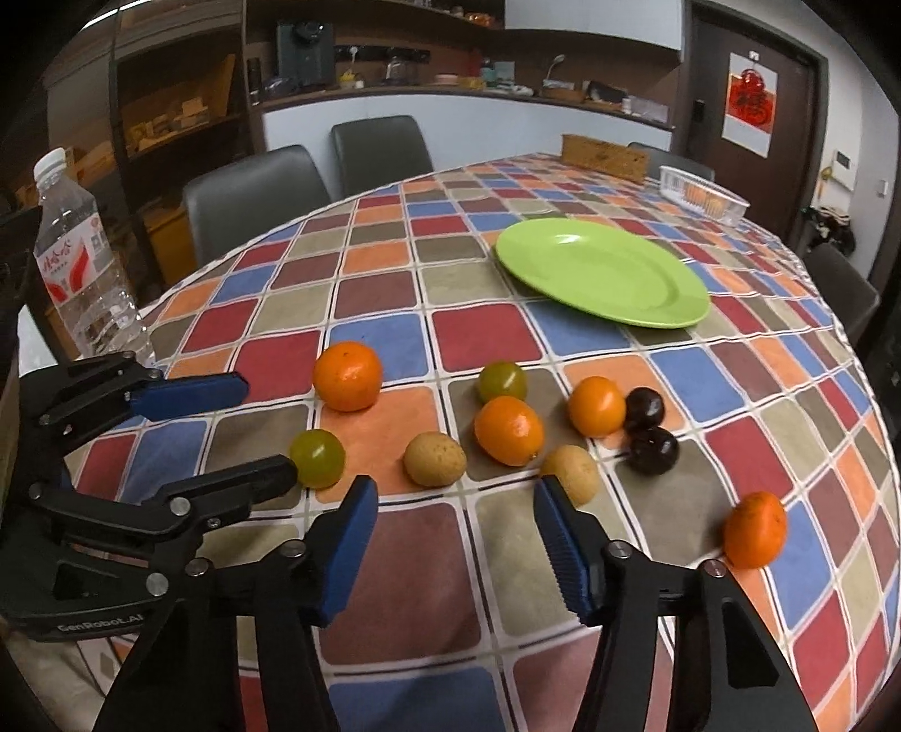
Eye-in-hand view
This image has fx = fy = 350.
Prompt: Were the green plate @ 608,273 exchanged with an item placed at the very middle of the picture, in which direction, right or left, would the item be carried?
Response: Right

Prompt: Which word wrongly describes where the green tomato @ 317,453 is relative to the small orange @ 508,425, left or right?
Response: Right

Prompt: Pulling the green plate @ 608,273 toward the side edge of the photo it's farthest from: right or left?
Response: Left

